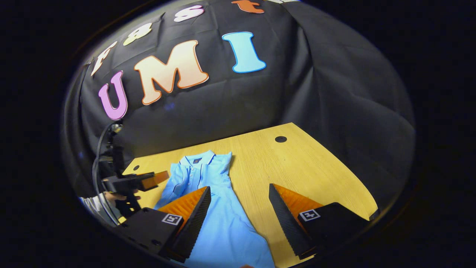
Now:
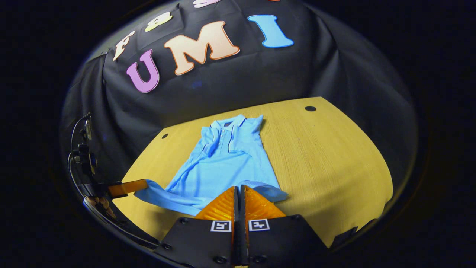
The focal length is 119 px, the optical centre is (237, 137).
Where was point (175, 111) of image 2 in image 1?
[145, 141]
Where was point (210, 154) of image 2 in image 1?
[181, 194]
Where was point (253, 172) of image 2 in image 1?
[224, 213]
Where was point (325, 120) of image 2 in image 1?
[296, 151]
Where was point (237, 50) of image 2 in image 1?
[206, 77]
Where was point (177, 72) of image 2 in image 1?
[144, 101]
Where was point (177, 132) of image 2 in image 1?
[148, 164]
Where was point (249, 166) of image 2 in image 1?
[220, 208]
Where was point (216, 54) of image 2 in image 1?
[184, 82]
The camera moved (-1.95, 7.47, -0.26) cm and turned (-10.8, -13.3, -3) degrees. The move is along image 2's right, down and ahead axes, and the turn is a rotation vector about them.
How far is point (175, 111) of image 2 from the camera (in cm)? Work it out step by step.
In image 1: (145, 141)
Lens distortion: too large to triangulate
Depth ≈ 63.6 cm
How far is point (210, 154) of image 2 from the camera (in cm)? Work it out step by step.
In image 1: (181, 194)
Lens distortion: too large to triangulate
Depth ≈ 37.4 cm
